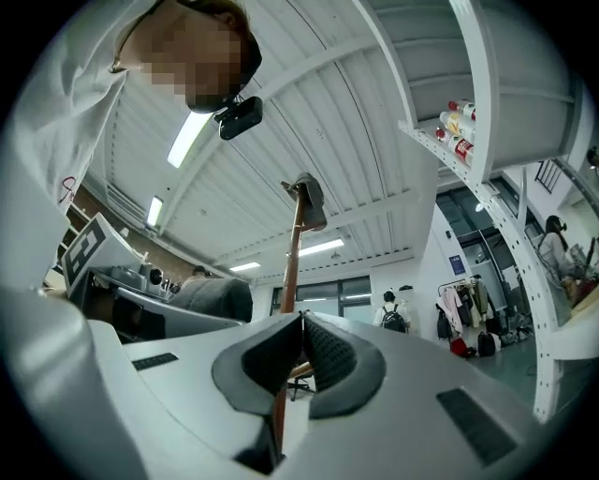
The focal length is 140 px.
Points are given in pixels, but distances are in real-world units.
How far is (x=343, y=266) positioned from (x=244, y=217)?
2.884 m

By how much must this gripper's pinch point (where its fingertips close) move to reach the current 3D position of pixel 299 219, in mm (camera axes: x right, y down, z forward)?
(1, -124, 346)

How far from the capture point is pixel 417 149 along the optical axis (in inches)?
50.76

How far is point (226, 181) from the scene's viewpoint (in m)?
1.994

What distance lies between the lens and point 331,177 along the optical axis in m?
1.863

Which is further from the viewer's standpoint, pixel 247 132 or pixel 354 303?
pixel 354 303

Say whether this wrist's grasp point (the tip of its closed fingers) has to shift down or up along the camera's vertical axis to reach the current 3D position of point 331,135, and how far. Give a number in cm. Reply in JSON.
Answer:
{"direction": "up", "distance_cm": 128.9}

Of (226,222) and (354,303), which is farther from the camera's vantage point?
(354,303)

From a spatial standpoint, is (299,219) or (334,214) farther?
(334,214)

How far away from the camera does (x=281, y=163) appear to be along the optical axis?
5.716ft

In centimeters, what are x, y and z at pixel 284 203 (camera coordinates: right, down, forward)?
(-29.6, -63.5, 231.1)

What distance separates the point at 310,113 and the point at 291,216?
1.615 meters

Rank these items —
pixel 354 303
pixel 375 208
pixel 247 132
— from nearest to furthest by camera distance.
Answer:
pixel 247 132, pixel 375 208, pixel 354 303

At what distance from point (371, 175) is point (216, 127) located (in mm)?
2042

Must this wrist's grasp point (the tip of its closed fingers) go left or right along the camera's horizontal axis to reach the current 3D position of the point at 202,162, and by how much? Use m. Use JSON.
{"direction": "left", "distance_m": 1.285}

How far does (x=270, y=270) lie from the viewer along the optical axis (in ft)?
15.503

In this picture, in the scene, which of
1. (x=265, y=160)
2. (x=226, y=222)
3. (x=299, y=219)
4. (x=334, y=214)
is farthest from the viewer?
(x=226, y=222)

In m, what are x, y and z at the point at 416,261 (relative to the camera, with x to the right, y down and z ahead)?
(2.747, 0.457, 2.823)

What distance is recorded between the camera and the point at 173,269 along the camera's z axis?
11.268ft

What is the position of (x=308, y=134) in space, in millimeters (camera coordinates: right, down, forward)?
(77, -1251, 1421)

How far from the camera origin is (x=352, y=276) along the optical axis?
389.3 cm

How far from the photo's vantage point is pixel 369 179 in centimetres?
180.6

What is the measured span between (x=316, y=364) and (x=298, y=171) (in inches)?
80.05

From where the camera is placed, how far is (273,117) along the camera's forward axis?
50.06 inches

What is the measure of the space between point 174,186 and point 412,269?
5.112 metres

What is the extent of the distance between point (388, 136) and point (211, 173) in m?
2.500

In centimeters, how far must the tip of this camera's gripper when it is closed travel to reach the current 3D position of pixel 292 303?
22.4
